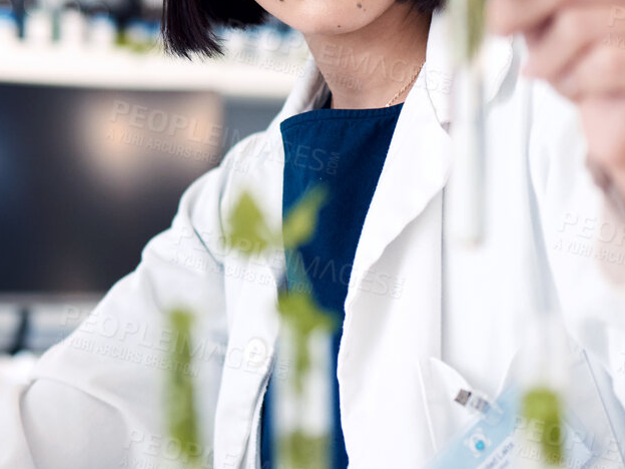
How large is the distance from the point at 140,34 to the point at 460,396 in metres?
2.23

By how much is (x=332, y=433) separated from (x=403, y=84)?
0.40 metres

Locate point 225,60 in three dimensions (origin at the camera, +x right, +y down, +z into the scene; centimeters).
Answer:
(-22, -43, 314)

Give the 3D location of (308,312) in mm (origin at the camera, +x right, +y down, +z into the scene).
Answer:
(-2, 31, 512)

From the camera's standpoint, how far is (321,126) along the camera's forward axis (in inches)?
52.1

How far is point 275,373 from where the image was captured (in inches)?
46.4

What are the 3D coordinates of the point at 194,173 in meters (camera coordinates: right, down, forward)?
(-0.26, -0.14, 2.83)

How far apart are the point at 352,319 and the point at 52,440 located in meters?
0.34

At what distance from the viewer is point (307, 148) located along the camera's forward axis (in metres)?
1.33

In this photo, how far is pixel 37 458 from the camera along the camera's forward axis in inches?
48.6

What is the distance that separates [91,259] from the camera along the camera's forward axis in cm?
275

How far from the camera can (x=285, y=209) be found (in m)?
1.31

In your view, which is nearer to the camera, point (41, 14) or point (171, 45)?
point (171, 45)

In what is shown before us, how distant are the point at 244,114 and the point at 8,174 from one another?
112 centimetres

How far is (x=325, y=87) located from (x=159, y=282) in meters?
0.28

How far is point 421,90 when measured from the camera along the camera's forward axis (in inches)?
46.0

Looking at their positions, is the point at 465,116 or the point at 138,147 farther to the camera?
the point at 138,147

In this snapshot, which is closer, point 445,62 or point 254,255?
point 254,255

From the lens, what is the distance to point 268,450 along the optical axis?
121cm

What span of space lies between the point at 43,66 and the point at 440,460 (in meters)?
2.24

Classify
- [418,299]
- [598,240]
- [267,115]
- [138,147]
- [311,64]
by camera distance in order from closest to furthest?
[598,240], [418,299], [311,64], [138,147], [267,115]

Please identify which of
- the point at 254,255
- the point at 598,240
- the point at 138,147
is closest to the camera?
the point at 254,255

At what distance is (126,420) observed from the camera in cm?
127
